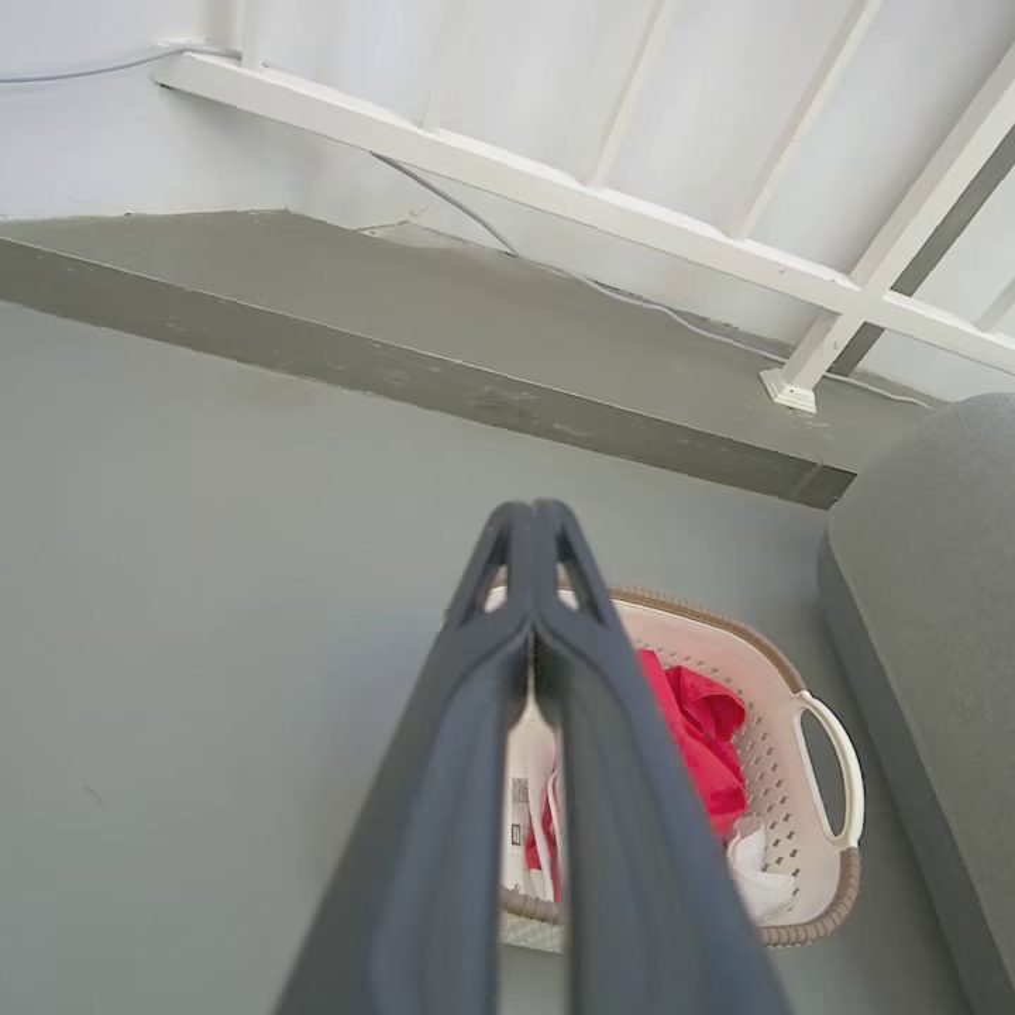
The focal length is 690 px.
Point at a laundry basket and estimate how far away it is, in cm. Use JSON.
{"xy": [698, 639], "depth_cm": 54.2}
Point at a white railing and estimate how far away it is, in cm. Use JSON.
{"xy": [234, 82], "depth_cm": 68.5}
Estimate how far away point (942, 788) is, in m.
0.52
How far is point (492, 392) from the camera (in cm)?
80.0
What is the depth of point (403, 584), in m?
0.63
